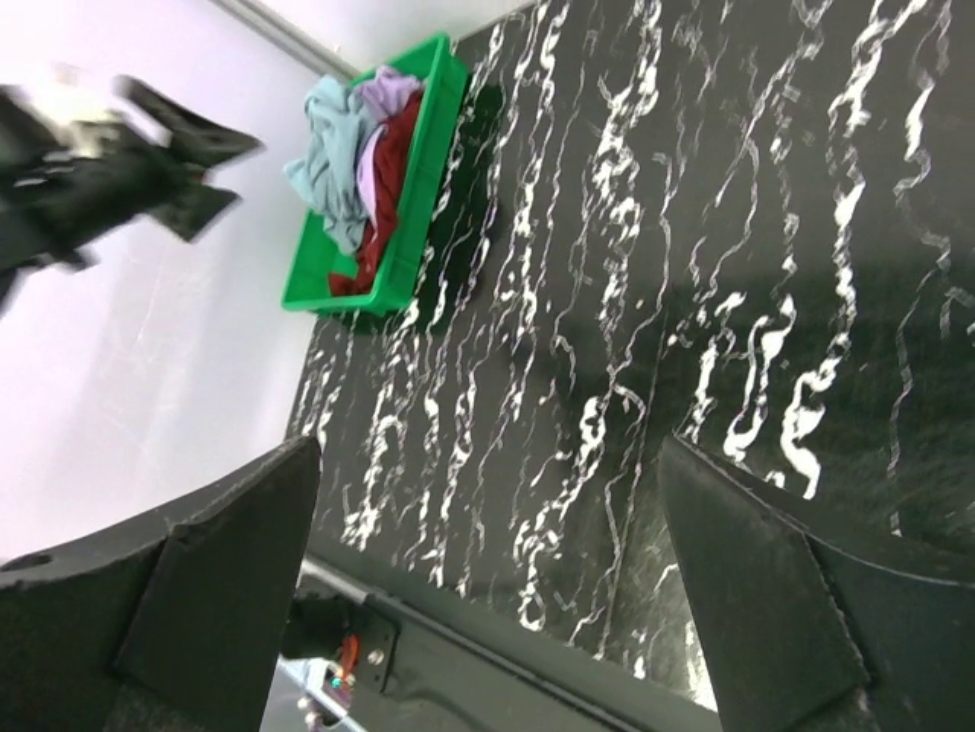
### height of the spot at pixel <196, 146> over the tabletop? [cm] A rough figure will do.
approximately 30 cm

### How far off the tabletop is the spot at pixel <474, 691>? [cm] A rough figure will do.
approximately 0 cm

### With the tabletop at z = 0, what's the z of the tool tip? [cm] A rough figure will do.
approximately 32 cm

